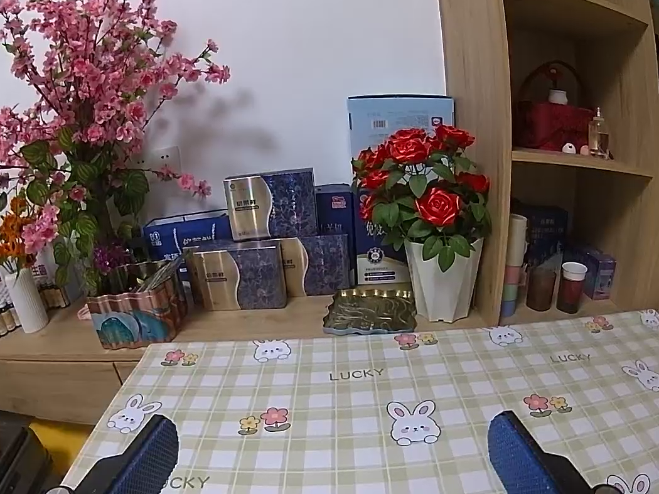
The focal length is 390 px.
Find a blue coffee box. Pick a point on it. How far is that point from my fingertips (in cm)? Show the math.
Where the fingertips would meet: at (329, 405), depth ≈ 13.1 cm
Blue coffee box: at (268, 206), depth ≈ 89.5 cm
Ahead = object depth - fingertip depth = 89.5 - 13.1 = 76.4 cm
Right of the fingertips ≈ -14.7 cm
Down from the fingertips ≈ -27.1 cm
Total distance = √(ahead² + right² + down²) = √(76.4² + (-14.7)² + (-27.1)²) = 82.4 cm
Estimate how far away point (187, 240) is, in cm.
100.8
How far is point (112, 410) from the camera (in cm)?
58.3
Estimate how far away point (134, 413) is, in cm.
57.9
